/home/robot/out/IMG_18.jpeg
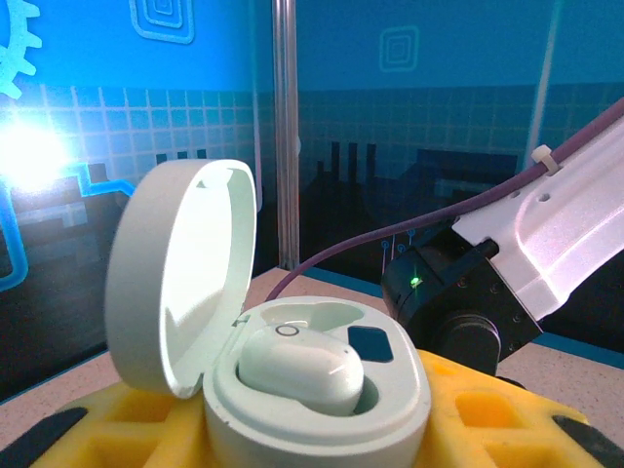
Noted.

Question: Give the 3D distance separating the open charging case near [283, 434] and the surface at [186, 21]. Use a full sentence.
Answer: The direct distance between the open charging case near [283, 434] and the surface at [186, 21] works out to 74.2cm.

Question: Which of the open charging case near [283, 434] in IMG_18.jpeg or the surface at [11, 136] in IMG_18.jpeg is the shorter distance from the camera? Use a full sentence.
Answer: Of the open charging case near [283, 434] in IMG_18.jpeg and the surface at [11, 136] in IMG_18.jpeg, the lower depth value goes to the open charging case near [283, 434] in IMG_18.jpeg.

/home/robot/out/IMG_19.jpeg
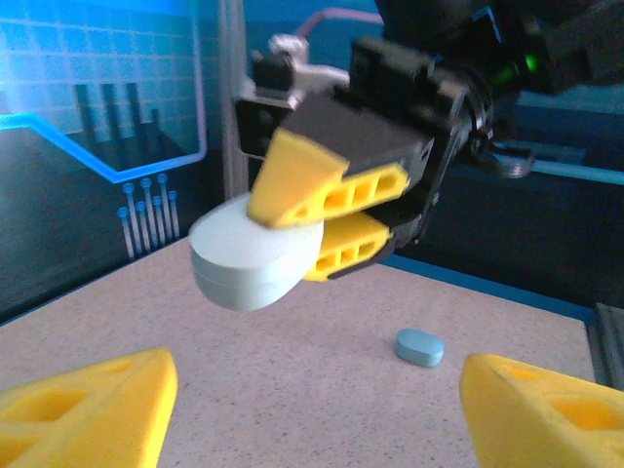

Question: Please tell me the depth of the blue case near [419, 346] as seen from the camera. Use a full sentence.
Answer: In this image, the depth of the blue case near [419, 346] is roughly 46.7cm.

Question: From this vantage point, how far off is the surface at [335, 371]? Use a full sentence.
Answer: Along the camera's viewing axis, the surface at [335, 371] is 45.5cm out.

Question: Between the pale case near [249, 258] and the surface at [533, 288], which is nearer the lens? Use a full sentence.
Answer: Comparing the surface at [533, 288] with the pale case near [249, 258], the nearer to the camera is the pale case near [249, 258].

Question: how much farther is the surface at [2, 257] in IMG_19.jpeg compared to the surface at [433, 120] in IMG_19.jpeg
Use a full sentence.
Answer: The range offset of the surface at [2, 257] in IMG_19.jpeg beyond the surface at [433, 120] in IMG_19.jpeg is 35.6cm.

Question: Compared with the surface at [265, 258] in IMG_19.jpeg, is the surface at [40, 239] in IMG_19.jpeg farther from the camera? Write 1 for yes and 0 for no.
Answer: 1

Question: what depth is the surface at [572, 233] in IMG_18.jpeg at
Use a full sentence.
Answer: The camera is separated from the surface at [572, 233] in IMG_18.jpeg by 18.8cm.

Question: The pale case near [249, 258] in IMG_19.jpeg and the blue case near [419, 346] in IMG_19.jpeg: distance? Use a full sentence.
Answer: A straight line from the pale case near [249, 258] in IMG_19.jpeg to the blue case near [419, 346] in IMG_19.jpeg would be 39.5cm long.

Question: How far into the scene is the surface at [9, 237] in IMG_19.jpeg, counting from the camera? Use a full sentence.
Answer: The distance between the camera and the surface at [9, 237] in IMG_19.jpeg comes out to 51.4cm.

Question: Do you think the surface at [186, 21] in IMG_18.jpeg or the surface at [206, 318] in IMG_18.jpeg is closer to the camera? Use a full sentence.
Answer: Out of the surface at [186, 21] in IMG_18.jpeg and the surface at [206, 318] in IMG_18.jpeg, closest to the camera is the surface at [206, 318] in IMG_18.jpeg.

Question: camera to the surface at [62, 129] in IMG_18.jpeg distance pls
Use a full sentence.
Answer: The surface at [62, 129] in IMG_18.jpeg has a depth from the camera of 52.4cm.

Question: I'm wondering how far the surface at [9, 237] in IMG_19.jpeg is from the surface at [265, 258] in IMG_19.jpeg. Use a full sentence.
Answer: In the real scene, the surface at [265, 258] in IMG_19.jpeg and the surface at [9, 237] in IMG_19.jpeg are separated by 55.4cm, point to point.

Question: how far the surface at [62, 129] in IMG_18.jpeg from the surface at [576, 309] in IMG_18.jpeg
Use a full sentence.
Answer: The distance of the surface at [62, 129] in IMG_18.jpeg from the surface at [576, 309] in IMG_18.jpeg is about 84.3cm.

